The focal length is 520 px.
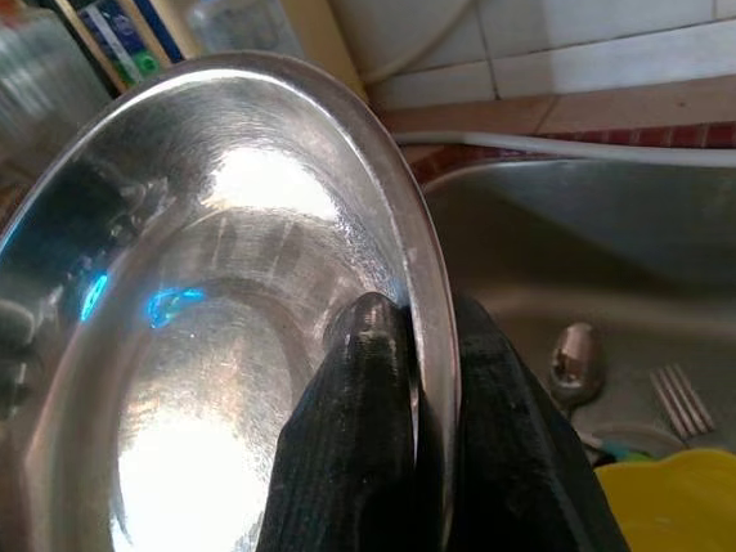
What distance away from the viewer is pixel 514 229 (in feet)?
1.34

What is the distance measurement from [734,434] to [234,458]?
327 mm

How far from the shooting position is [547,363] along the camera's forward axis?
409 mm

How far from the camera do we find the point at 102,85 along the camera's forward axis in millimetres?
390

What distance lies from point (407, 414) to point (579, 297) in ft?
1.27

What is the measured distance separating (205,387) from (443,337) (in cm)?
9.5

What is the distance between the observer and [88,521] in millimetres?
155

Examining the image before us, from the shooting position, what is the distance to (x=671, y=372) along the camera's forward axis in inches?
14.29

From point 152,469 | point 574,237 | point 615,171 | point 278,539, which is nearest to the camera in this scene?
point 278,539

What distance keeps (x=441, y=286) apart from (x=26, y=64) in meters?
0.40

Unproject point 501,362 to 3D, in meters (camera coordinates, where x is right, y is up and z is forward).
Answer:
(0.018, -0.011, 0.069)

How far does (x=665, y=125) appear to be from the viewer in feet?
1.08

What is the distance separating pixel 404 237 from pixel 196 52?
329 millimetres

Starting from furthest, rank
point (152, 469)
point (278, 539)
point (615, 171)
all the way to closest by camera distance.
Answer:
point (615, 171) > point (152, 469) > point (278, 539)

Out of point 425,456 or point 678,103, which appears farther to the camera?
point 678,103

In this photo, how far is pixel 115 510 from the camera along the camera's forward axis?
15.3 cm

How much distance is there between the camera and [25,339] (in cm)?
17.2

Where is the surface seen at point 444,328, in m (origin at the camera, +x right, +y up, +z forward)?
(0.010, -0.007, 0.071)

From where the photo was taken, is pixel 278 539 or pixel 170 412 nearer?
pixel 278 539

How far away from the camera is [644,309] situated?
39.0cm

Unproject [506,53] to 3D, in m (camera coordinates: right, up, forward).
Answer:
(0.109, 0.177, 0.413)

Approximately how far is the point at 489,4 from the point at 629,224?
196 millimetres

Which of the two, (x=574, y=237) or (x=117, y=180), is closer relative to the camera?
(x=117, y=180)
